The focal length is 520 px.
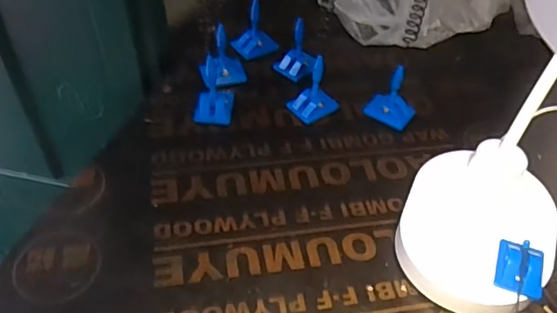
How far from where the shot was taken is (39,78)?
2.583ft

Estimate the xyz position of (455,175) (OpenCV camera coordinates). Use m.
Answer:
(0.152, 0.017, 0.438)

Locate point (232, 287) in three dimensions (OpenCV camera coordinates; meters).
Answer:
(-0.034, 0.099, 0.384)

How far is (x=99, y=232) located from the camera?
1.366 feet

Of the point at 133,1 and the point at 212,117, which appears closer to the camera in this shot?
the point at 212,117

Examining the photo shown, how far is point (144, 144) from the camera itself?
0.485 meters

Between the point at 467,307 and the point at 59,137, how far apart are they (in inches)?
27.41

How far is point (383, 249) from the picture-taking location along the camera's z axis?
1.357 ft

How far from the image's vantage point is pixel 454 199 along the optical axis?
1.382 ft

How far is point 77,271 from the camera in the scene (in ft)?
1.284

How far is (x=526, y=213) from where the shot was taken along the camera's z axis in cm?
40.9

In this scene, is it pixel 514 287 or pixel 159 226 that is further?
pixel 159 226

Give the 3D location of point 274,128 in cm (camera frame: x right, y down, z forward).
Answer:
(-0.4, -2.6, 51.3)

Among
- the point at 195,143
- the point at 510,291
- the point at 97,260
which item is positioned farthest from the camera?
the point at 195,143

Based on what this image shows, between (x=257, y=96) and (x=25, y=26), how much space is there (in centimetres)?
38.9

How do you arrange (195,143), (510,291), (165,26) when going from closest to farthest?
1. (510,291)
2. (195,143)
3. (165,26)

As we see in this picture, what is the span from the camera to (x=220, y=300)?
0.375m

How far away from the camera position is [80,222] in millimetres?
423

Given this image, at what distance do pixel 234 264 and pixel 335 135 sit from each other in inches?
6.93

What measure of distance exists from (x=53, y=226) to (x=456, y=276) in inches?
12.36

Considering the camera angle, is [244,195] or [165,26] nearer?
[244,195]

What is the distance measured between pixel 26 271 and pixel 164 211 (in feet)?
0.362

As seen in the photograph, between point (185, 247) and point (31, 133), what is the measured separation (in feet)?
1.852
